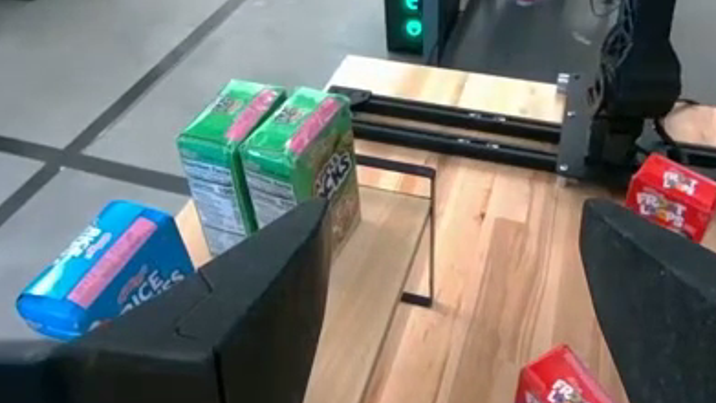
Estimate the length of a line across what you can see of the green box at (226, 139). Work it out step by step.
Actual size ≈ 11.4 cm
Opposite edges: (205, 236), (239, 81)
Size in pixels = √((239 − 205)² + (236 − 81)²) = 159 px
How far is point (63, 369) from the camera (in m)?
0.036
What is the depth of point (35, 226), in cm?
183.4
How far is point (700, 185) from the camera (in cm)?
52.7
